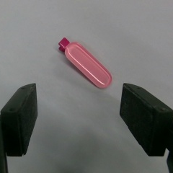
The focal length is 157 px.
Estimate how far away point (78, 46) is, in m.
0.128
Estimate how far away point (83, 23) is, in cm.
14.0
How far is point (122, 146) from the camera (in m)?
0.122
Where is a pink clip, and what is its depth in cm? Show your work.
Position in the image: (88, 65)
Endpoints: (62, 39), (108, 85)
Size in pixels = √((108 - 62)² + (85 - 39)²) = 65 px
Physical size ≈ 5.4 cm
Distance = focal length · physical size / size in pixels = 157 · 5.4 / 65 = 13.0 cm
